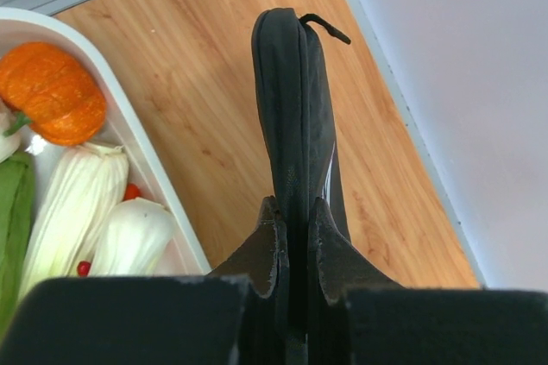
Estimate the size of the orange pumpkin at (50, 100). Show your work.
Physical span ≈ 7.5 cm
Endpoints: (34, 43), (63, 145)
Span in the image = √((63 − 34)² + (145 − 43)²) = 106 px
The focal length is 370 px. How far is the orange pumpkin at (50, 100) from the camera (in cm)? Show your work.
Distance from the camera = focal length × physical span ÷ span in the image = 370 × 7.5 ÷ 106 = 26.2 cm
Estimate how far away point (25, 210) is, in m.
0.289
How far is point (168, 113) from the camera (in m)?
0.377
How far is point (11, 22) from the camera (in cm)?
24.6
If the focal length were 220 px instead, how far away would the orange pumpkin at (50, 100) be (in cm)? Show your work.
Distance from the camera = focal length × physical span ÷ span in the image = 220 × 7.5 ÷ 106 = 15.6 cm
